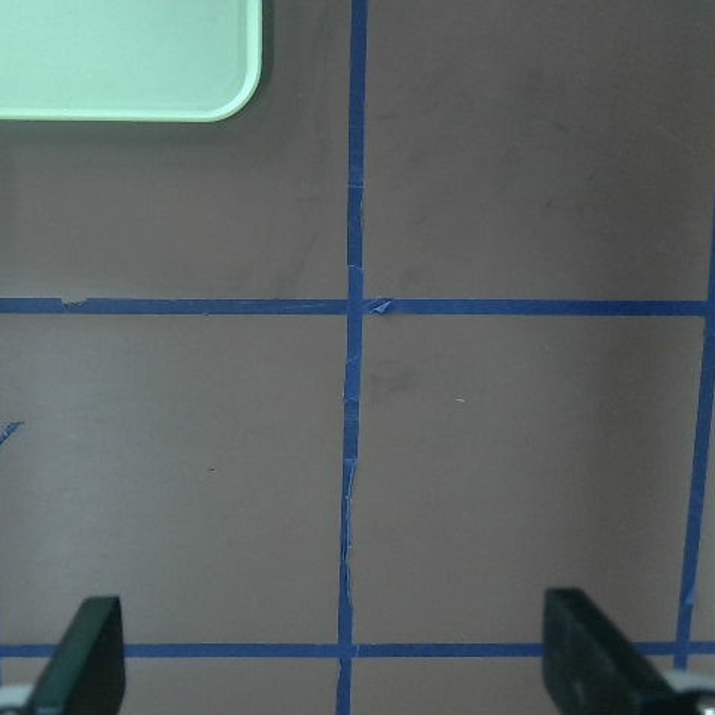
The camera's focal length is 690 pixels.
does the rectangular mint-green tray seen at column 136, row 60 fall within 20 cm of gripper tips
Nope.
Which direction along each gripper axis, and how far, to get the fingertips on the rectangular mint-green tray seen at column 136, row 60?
Left 10.0 cm / up 21.2 cm / forward 28.2 cm.
